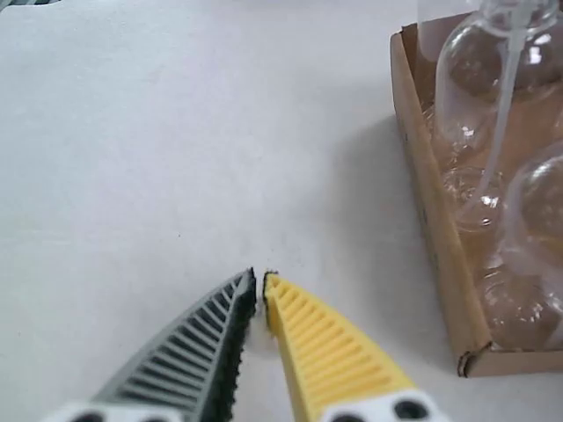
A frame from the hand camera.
Say which is more distant from the camera: the point at x=198, y=408 or the point at x=241, y=310. point at x=241, y=310
depth from camera for the point at x=544, y=396
[cm] 14.3
What depth does the camera see the point at x=364, y=137 at, in cm? 22.5
Which one's nearer, the point at x=349, y=389 or the point at x=442, y=197? point at x=349, y=389
Where along the depth axis is the point at x=210, y=331, counting from the camera, in cm? 10.6
What distance separates the point at x=364, y=137 from the point at x=210, y=331, in cm? 15.5
